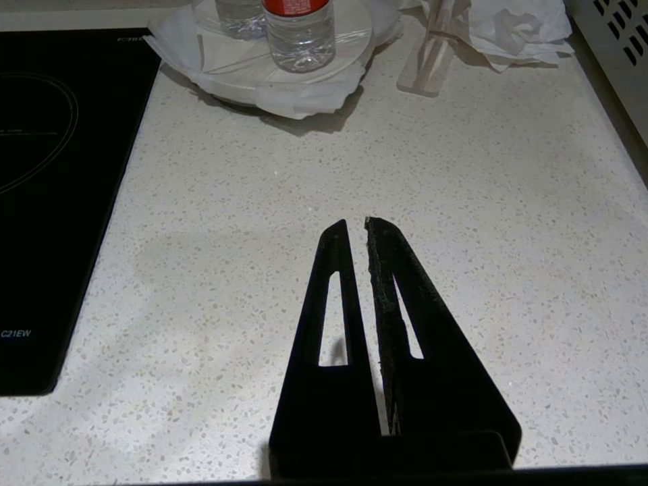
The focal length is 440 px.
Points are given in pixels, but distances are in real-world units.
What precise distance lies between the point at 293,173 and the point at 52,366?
0.23 metres

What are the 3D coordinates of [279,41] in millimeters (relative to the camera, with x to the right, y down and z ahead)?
(-42, -187, 403)

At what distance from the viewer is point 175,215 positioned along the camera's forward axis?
36.8 cm

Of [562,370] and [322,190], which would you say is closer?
[562,370]

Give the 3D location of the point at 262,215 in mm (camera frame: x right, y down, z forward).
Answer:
(-51, -23, 364)

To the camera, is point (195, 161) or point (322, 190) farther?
point (195, 161)

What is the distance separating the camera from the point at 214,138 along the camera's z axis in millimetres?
418

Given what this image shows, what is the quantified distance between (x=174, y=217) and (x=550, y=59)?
1.360 feet

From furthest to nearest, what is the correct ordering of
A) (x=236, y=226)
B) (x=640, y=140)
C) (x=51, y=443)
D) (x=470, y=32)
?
(x=470, y=32) → (x=640, y=140) → (x=236, y=226) → (x=51, y=443)

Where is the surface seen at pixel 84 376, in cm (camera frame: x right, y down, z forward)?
(-16.3, 9.1, 29.5)

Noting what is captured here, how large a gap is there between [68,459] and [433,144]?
0.37 m

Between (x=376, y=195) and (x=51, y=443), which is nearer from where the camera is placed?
(x=51, y=443)

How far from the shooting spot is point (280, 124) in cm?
42.4

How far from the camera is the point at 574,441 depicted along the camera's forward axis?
0.860 feet

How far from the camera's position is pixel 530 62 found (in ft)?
1.50

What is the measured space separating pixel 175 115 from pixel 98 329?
227mm

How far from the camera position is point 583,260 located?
33.2cm

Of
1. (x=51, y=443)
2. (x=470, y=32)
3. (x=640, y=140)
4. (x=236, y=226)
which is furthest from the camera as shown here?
(x=470, y=32)

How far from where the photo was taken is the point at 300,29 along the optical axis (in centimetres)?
38.4

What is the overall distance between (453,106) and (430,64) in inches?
2.55

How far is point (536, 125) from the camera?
1.358 feet

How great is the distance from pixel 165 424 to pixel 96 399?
0.05 m

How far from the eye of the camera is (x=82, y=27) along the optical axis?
0.52m
